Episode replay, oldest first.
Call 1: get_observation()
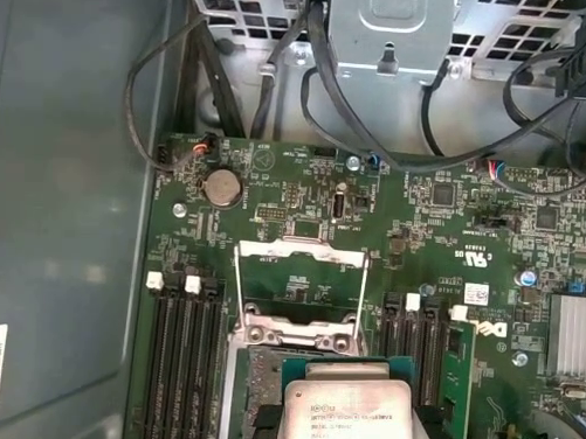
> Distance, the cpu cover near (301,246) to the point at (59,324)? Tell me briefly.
Just about 0.120 m.
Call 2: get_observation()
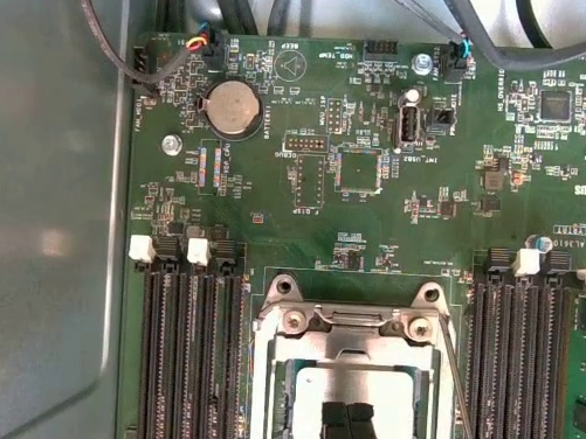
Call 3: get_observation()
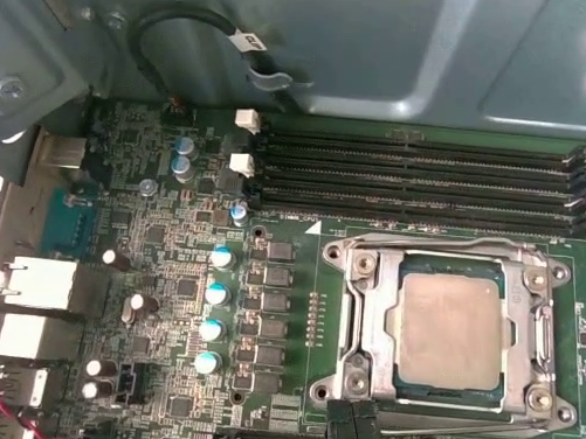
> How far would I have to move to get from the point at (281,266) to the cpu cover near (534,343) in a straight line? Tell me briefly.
Looks like 0.104 m.
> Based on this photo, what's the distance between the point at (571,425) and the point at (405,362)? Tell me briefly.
Around 0.068 m, point to point.
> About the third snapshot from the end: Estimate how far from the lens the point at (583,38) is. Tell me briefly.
Maybe 0.201 m.
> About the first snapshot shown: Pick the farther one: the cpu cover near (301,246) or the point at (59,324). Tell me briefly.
I think the cpu cover near (301,246).
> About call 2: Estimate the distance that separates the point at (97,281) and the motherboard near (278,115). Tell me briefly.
My estimate is 0.090 m.
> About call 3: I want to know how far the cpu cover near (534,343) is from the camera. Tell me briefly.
Roughly 0.172 m.
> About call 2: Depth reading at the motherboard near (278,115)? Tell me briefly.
About 0.181 m.
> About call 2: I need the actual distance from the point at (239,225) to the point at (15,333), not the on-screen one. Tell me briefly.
The distance is about 0.081 m.
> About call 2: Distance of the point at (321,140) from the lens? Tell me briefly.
Looks like 0.179 m.
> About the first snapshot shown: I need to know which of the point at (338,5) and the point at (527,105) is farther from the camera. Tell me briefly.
The farther one is the point at (527,105).
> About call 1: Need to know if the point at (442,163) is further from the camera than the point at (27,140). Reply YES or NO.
YES
